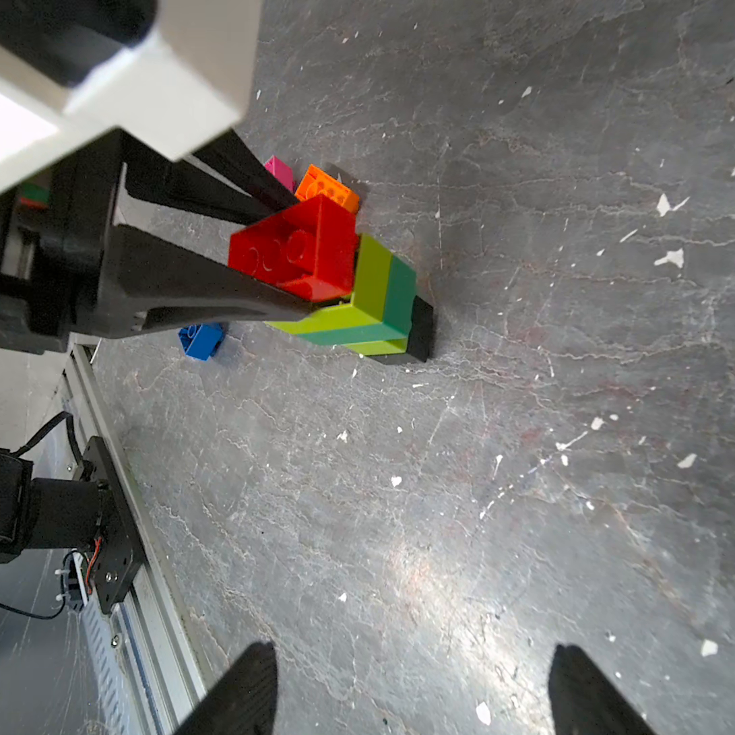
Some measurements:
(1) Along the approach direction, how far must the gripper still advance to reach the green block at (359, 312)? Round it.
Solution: Measured along the approach axis, the fingertips are short of the green block at (359, 312) by 13 cm.
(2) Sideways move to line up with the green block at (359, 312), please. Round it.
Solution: The off-center distance of the green block at (359, 312) from the gripper centerline is 3 cm left.
